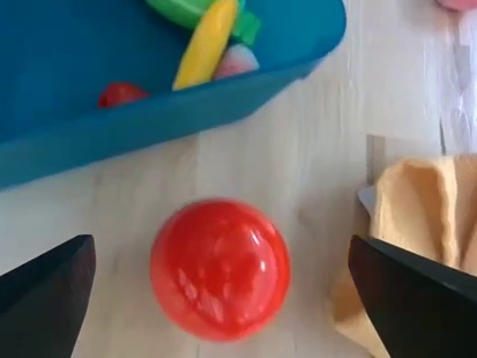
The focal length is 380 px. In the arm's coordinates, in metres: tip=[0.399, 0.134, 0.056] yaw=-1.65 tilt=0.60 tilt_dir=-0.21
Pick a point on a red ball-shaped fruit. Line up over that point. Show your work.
Red ball-shaped fruit: at (220, 270)
Where the gripper would land: (220, 256)
Offset right in the picture: about 0.000 m
Offset up in the picture: about -0.005 m
Picture right, in the arm's axes = (cos(yaw), sin(yaw)) = (cos(-1.65), sin(-1.65)) = (-0.079, -0.997)
Picture up, in the arm's axes = (-sin(yaw), cos(yaw)) = (0.997, -0.079)
Move = offset right * picture right + offset up * picture up = 0.000 * (-0.079, -0.997) + (-0.005) * (0.997, -0.079) = (-0.005, 0.000) m
Goal = tip + move = (0.399, 0.134) + (-0.005, 0.000) = (0.394, 0.134) m
Distance to move = sqrt((-0.005)^2 + 0.000^2) = 0.005 m
Already lined up (within 0.02 m)? 0.005 < 0.02, so yes
